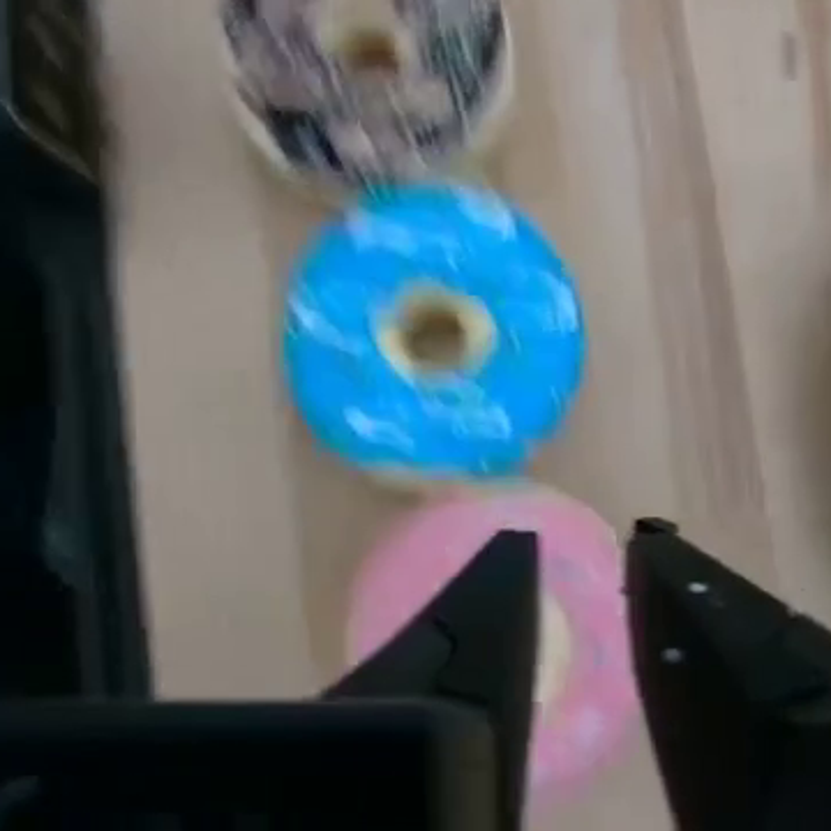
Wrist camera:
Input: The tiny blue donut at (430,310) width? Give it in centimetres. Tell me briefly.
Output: The physical width of the tiny blue donut at (430,310) comes out to 7.9 cm.
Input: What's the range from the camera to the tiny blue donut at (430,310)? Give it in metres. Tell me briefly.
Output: Measured from the camera, the tiny blue donut at (430,310) is 0.204 m away.
